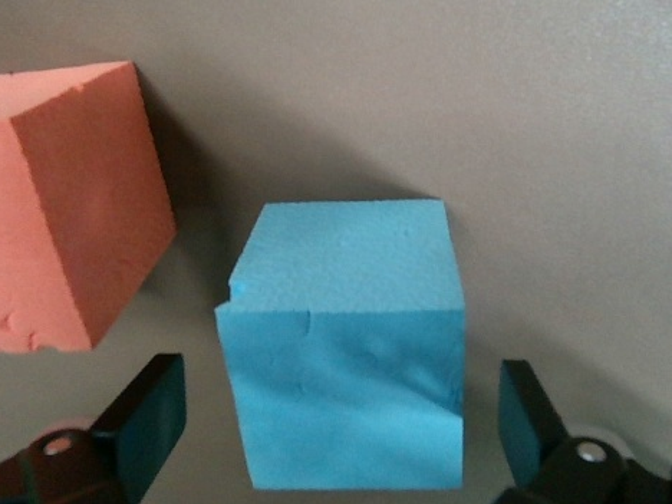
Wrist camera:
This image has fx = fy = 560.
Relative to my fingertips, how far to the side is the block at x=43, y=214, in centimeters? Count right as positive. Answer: -6.2
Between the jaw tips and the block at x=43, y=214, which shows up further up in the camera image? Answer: the block at x=43, y=214
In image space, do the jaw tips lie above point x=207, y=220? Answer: no
